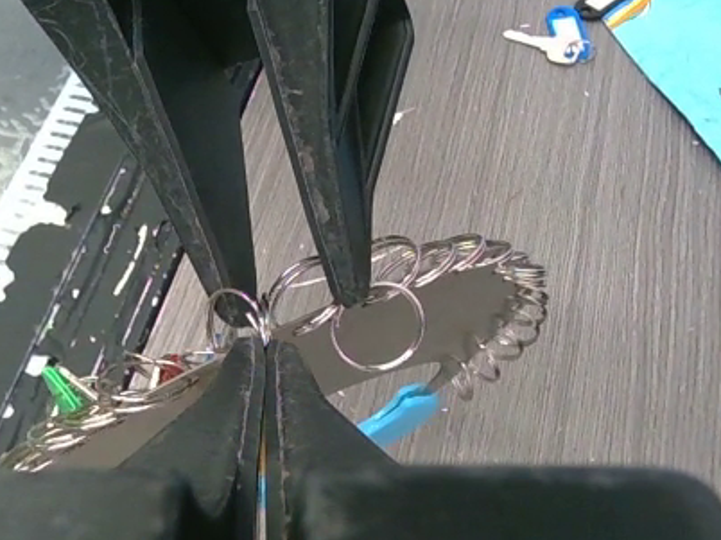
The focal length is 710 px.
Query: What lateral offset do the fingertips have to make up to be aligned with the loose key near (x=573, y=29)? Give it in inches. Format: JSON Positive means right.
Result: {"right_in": 8.2}
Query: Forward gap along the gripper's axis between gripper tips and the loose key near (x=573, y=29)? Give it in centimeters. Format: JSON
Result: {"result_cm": 35.8}
